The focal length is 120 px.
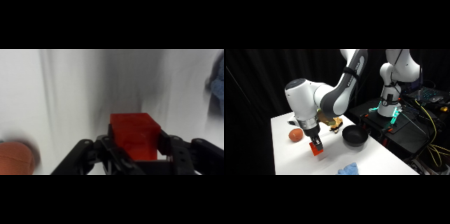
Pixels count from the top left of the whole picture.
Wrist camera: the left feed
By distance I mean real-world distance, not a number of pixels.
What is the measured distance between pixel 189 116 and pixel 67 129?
25.2cm

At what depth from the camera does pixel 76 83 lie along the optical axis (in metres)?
0.225

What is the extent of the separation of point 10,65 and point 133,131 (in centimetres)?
24.3

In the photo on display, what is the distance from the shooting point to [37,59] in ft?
0.695

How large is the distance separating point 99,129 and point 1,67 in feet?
0.685

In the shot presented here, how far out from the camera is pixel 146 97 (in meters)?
0.234

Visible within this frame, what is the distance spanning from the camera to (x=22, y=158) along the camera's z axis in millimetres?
224

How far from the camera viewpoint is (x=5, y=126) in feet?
0.809

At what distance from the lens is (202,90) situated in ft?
0.762

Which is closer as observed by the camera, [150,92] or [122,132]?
[122,132]

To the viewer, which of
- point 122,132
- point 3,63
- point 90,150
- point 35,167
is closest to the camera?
point 90,150

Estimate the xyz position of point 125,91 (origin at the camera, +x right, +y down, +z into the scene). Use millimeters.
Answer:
(25, -42, 230)

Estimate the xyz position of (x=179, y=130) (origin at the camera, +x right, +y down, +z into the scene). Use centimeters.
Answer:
(14.1, 3.6, 25.5)

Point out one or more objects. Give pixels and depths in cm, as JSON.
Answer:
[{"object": "red cube", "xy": [134, 136], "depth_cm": 13.3}]

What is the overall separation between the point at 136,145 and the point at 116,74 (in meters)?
0.139

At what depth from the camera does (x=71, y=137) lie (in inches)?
10.09

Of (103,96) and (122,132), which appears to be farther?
(103,96)

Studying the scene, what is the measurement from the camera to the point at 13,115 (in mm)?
240
